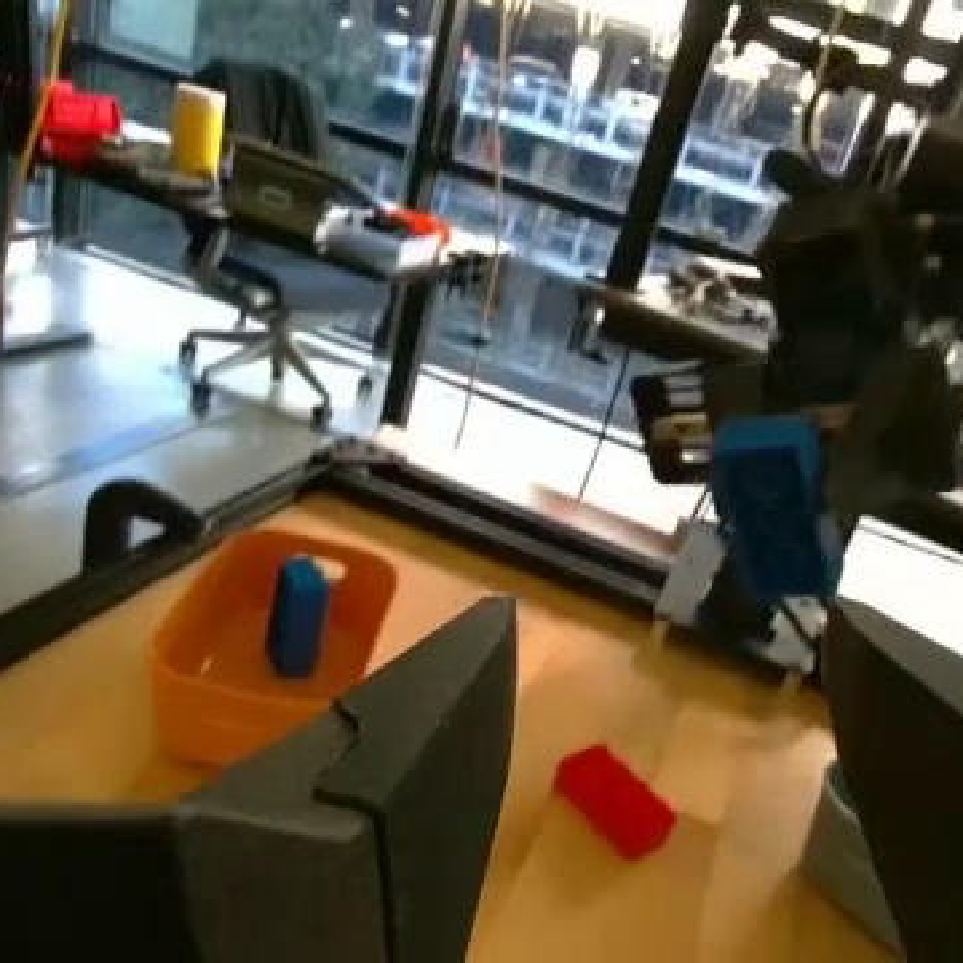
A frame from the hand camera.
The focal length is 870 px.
As a diptych made by cutting this image in two, which panel shows the blue block located at column 303, row 587, right or left?
Answer:
left
If the red block located at column 613, row 798 is dragged toward the blue block located at column 303, row 587, which side of the red block located at column 613, row 798 leads, left or right?
Answer:
left
Suppose the orange tray located at column 226, row 707 moved straight down the image without any sideways drift. Would it end up in the right half of the frame?
Answer:
no
Would turning the camera right swing it away from or toward the orange tray located at column 226, row 707?
Answer:
away from
